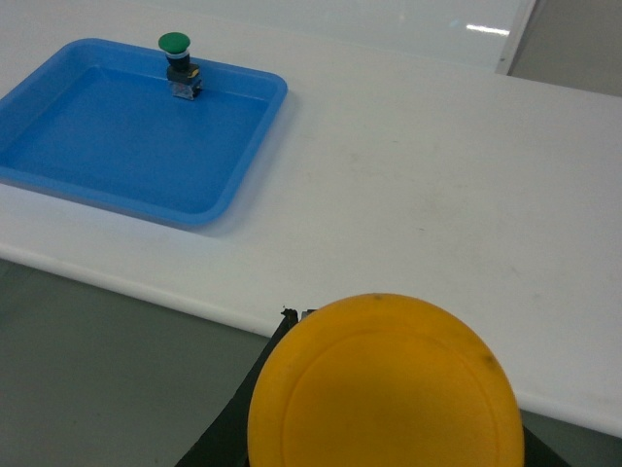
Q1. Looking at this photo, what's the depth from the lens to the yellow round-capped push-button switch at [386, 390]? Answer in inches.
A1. 2.5 inches, roughly.

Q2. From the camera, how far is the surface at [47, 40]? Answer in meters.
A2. 0.599 meters or so.

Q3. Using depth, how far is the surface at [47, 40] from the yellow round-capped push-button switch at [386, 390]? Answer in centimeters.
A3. It comes to 76.5 centimeters.

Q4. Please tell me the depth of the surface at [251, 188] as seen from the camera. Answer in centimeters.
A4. It's roughly 44.5 centimeters from the lens.

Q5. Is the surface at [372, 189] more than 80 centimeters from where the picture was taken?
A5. no

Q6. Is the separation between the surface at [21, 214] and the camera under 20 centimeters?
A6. no

